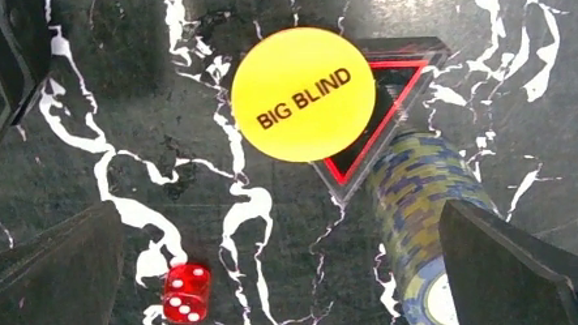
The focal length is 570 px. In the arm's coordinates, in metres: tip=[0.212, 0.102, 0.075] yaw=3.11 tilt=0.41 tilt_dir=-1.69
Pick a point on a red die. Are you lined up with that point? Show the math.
Red die: pixel (187, 287)
Going straight down, the gripper lands at: (260, 125)
Offset right in the image ≈ -0.032 m
Offset up in the image ≈ -0.073 m
Image right, in the arm's axes = (cos(yaw), sin(yaw)) = (cos(3.11), sin(3.11)) = (-1.000, 0.032)
Image up, in the arm's axes = (-sin(yaw), cos(yaw)) = (-0.032, -1.000)
Move = offset right × image right + offset up × image up = -0.032 × (-1.000, 0.032) + (-0.073) × (-0.032, -1.000) = (0.034, 0.072) m
Goal = tip + move = (0.212, 0.102) + (0.034, 0.072) = (0.246, 0.174) m
Distance to move = √(0.034² + 0.072²) = 0.080 m
Lined up (within 0.02 m)? 0.080 ≥ 0.02, so no
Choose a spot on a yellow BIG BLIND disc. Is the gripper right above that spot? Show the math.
Yellow BIG BLIND disc: pixel (303, 85)
Going straight down, the gripper lands at: (260, 125)
Offset right in the image ≈ 0.014 m
Offset up in the image ≈ 0.013 m
Image right, in the arm's axes = (cos(yaw), sin(yaw)) = (cos(3.11), sin(3.11)) = (-1.000, 0.032)
Image up, in the arm's axes = (-sin(yaw), cos(yaw)) = (-0.032, -1.000)
Move = offset right × image right + offset up × image up = 0.014 × (-1.000, 0.032) + 0.013 × (-0.032, -1.000) = (-0.014, -0.013) m
Goal = tip + move = (0.212, 0.102) + (-0.014, -0.013) = (0.198, 0.089) m
Distance to move = √((-0.014)² + (-0.013)²) = 0.019 m
Lined up (within 0.02 m)? 0.019 < 0.02, so yes
